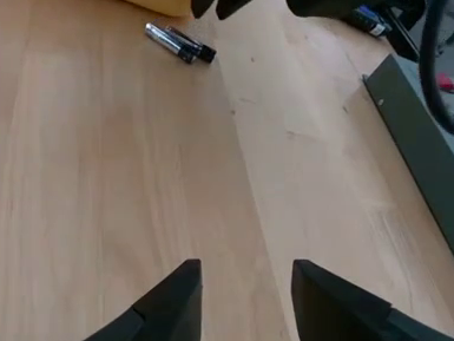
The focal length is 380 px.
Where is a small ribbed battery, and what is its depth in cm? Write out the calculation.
Pixel: (157, 34)
Opposite edges: (145, 26), (193, 59)
Span in pixels = sqrt((193 - 145)^2 + (59 - 26)^2) = 58 px
Physical span: about 4.5 cm
Distance = focal length * physical span / span in pixels = 380 * 4.5 / 58 = 29.5 cm
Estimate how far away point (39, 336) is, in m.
0.149
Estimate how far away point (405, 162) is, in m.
0.350
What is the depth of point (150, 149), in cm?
22.8
